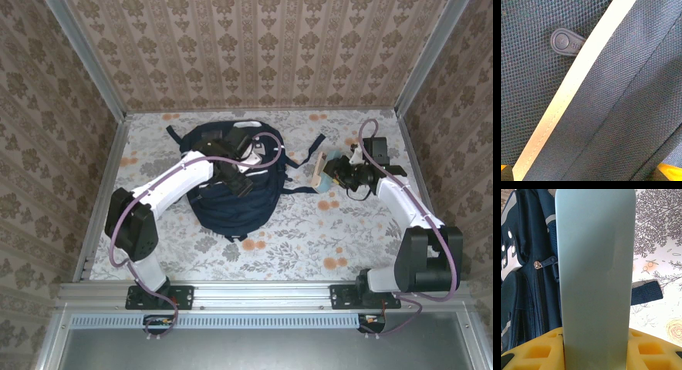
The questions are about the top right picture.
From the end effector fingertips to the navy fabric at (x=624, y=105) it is 40 millimetres.
